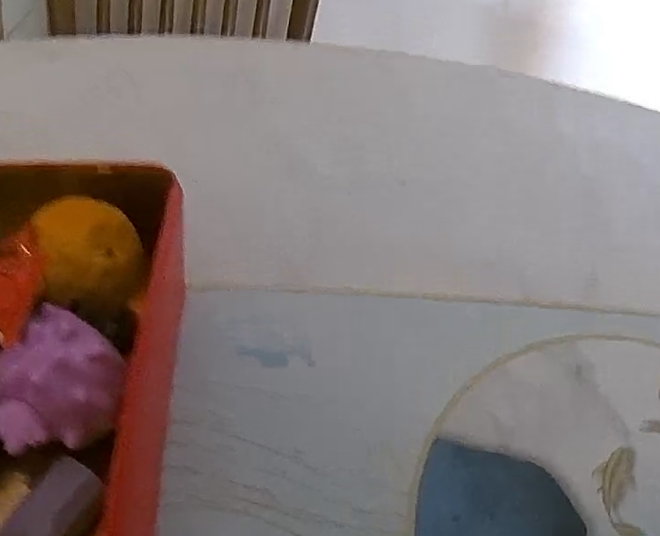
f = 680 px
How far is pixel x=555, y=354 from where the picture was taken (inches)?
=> 12.4
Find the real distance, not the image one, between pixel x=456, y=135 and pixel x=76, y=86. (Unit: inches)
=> 11.0
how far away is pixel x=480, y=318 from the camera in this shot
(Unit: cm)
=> 32.6
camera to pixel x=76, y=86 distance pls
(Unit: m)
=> 0.468
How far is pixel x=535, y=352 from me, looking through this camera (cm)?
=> 31.4
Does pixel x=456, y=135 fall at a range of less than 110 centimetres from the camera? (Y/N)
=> Y
